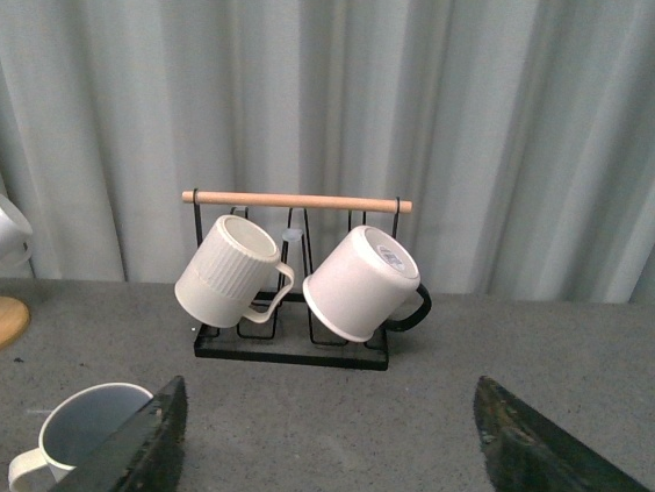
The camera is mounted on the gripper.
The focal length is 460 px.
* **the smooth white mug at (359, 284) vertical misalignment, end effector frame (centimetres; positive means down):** 15
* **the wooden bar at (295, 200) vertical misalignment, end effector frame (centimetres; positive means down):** 11
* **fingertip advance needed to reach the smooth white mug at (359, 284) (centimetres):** 30
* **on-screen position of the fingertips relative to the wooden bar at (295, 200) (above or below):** below
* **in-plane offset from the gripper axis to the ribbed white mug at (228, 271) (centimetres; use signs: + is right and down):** -6, 15
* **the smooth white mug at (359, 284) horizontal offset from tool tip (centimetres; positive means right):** 6
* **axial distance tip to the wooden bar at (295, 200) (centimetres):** 41
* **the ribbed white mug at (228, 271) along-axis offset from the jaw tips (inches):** 13
